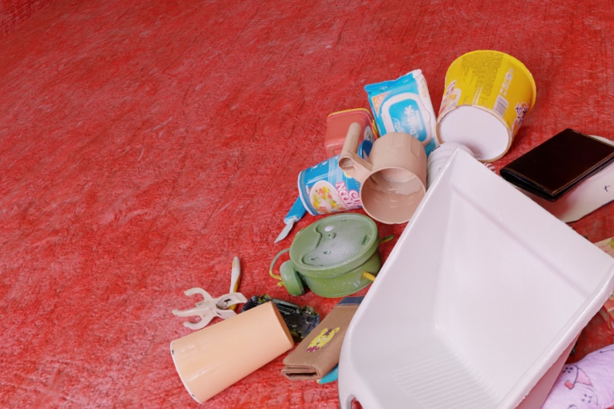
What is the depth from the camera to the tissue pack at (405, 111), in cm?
109.5
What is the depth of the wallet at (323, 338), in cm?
81.1
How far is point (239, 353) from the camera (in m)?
0.783
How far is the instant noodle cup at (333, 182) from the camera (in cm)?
105.1
